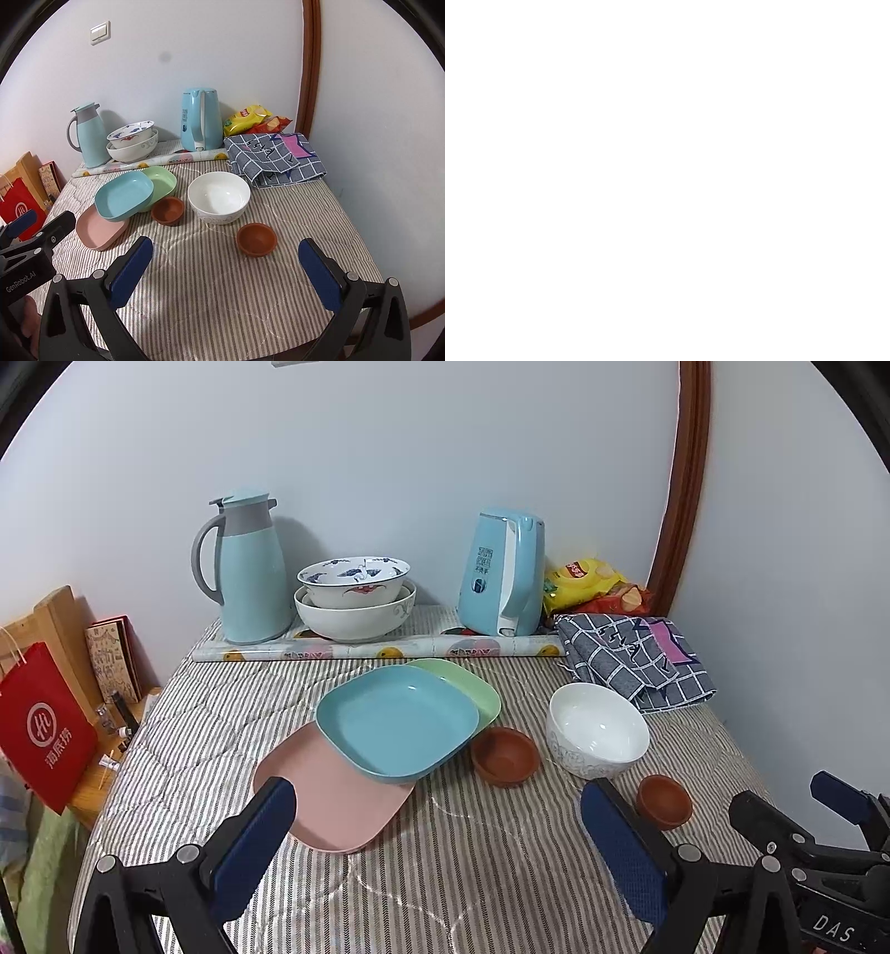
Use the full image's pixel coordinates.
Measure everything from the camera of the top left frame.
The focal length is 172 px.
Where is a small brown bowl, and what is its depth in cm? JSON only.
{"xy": [257, 239], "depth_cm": 30.9}
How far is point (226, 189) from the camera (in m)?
0.379
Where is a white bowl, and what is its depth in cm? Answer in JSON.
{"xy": [219, 196], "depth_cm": 37.6}
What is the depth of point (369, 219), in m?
0.368
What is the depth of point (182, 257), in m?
0.286
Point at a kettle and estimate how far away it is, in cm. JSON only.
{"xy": [201, 120], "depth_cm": 43.2}
